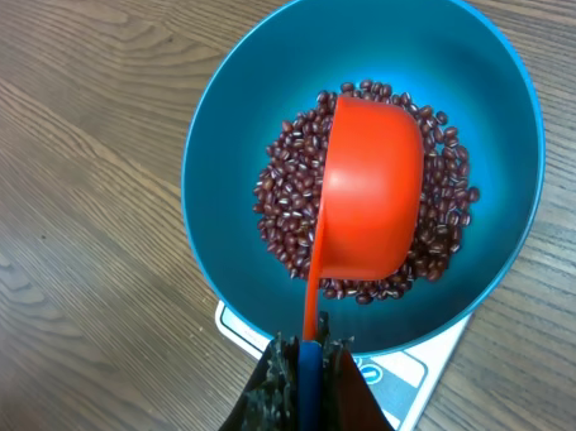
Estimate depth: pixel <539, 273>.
8.8in
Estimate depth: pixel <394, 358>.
9.3in
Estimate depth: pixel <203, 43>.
14.2in
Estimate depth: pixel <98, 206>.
15.7in
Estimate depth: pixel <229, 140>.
9.3in
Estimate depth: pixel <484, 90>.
7.2in
